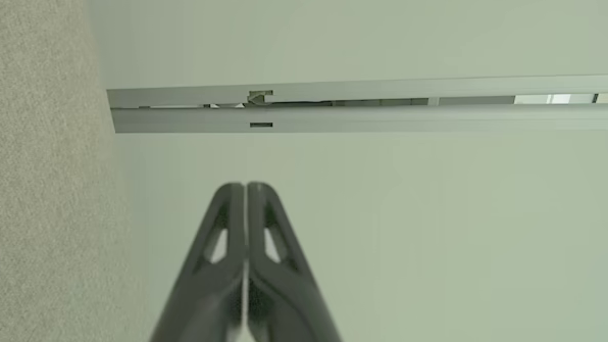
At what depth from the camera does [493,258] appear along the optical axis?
0.827 metres

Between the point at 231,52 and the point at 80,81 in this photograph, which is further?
the point at 231,52

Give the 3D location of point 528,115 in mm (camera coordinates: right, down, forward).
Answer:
(299, -74, 716)

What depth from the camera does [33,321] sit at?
266 mm

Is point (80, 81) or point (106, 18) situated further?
point (106, 18)

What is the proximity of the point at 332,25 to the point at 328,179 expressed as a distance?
0.755 ft

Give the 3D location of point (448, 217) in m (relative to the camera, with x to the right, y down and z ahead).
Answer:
(0.215, 0.071, 0.792)

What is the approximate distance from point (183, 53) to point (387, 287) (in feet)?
1.645

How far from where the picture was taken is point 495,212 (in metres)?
0.787

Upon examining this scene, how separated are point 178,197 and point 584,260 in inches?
25.22

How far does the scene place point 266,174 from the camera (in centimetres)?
77.1

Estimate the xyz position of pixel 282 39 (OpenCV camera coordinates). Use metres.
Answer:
(-0.029, -0.174, 0.659)

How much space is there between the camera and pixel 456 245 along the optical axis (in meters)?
0.816

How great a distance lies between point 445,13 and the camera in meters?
0.646

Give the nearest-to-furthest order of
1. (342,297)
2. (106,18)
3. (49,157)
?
(49,157) → (106,18) → (342,297)

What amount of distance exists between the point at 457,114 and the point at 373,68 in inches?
5.30

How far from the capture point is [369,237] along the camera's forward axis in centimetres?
81.1

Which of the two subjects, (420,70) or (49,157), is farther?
(420,70)

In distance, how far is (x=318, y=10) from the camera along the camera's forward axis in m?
0.640

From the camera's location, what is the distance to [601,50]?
674 mm

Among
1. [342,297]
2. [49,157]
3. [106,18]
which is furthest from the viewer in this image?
[342,297]

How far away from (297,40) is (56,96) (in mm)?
398

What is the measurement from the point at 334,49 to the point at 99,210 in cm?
39.4
